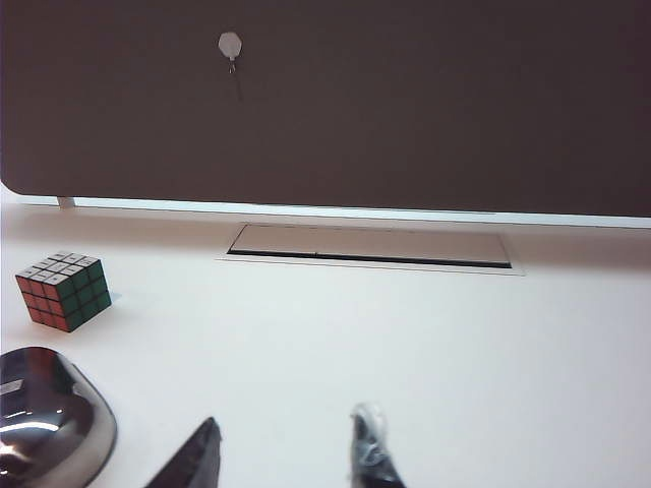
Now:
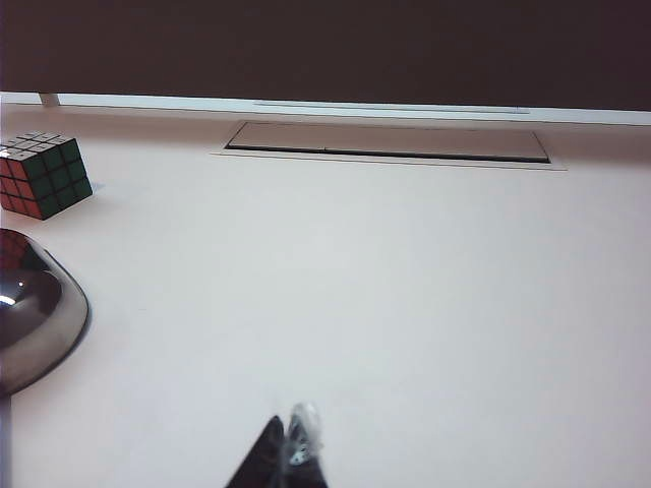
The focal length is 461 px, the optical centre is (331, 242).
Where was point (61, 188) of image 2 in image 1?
[86, 303]
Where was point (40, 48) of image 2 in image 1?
[61, 160]
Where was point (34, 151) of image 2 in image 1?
[65, 275]
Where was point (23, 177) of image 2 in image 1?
[56, 298]
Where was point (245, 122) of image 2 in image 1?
[245, 224]
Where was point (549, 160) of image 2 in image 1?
[510, 264]
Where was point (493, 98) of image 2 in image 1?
[463, 204]
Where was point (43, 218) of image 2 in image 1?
[69, 330]
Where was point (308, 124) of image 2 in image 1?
[301, 226]
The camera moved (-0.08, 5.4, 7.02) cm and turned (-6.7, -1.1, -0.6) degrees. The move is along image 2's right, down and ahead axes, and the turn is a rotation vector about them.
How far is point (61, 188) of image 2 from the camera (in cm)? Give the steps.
Match in image 1: (86, 303)
Lens distortion: small
Without the rotation = (86, 303) rotated by (6.7, 1.1, 0.6) degrees = (99, 246)
Disparity in y = 246 - 188 = 58 px
Pixels from centre = 246 - 242 = 4 px
Depth = (focal length * move down - pixels from centre * move ahead) / disparity = (461 * 5.4 - 4 * 7.02) / 58 = (2489.4 - 28.08) / 58 = 2461.32 / 58 = 42.4 cm
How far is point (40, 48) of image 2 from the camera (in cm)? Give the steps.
Match in image 1: (61, 160)
Lens distortion: small
Without the rotation = (61, 160) rotated by (6.7, 1.1, 0.6) degrees = (66, 101)
Disparity in y = 101 - 48 = 53 px
Pixels from centre = 101 - 242 = -141 px
Depth = (focal length * move down - pixels from centre * move ahead) / disparity = (461 * 5.4 - (-141) * 7.02) / 53 = (2489.4 - (-989.82)) / 53 = 3479.22 / 53 = 65.6 cm
